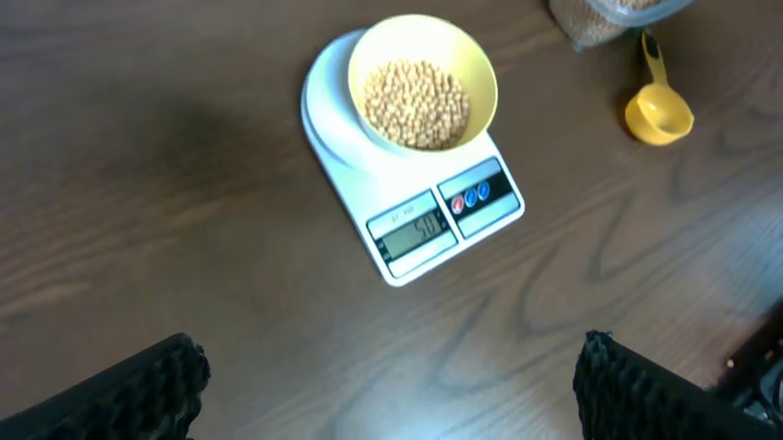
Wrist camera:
In this image, the scale located at (442, 226) sits on the gripper's right.
In this image, the bowl located at (475, 71) sits on the gripper's right.
Looking through the camera, the scale located at (442, 226) is about 0.354 metres away.
The end-effector-frame vertical offset from the gripper line to the bowl located at (475, 71) comes out to 0.038 metres up.
The gripper's remaining advance to be level with the bowl located at (475, 71) is 0.285 metres.
